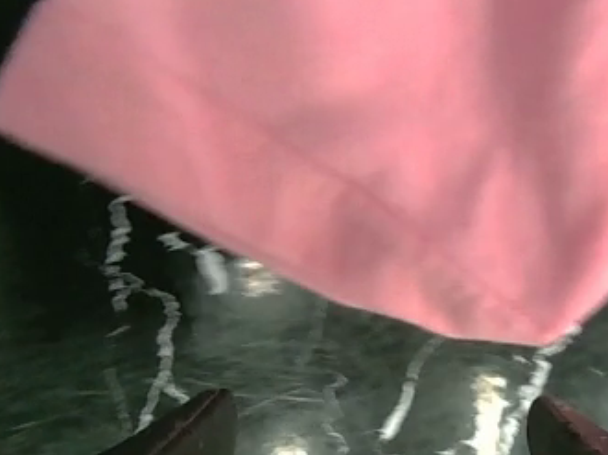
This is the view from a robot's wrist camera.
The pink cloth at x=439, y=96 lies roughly 2.7 inches from the fingertips.
